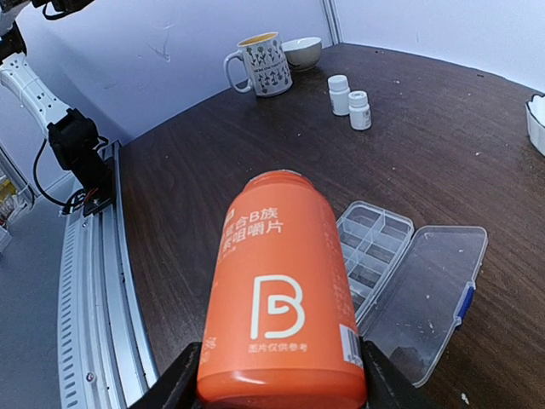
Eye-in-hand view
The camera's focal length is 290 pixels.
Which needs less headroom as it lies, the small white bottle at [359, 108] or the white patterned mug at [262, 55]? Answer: the small white bottle
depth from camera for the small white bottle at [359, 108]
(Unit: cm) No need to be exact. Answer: 37 cm
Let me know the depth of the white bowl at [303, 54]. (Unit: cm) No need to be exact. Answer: 59 cm
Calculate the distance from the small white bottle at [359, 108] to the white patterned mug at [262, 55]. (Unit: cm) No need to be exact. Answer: 25 cm
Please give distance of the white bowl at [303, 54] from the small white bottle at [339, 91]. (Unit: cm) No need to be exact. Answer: 25 cm
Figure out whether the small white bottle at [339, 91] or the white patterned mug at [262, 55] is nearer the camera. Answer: the small white bottle
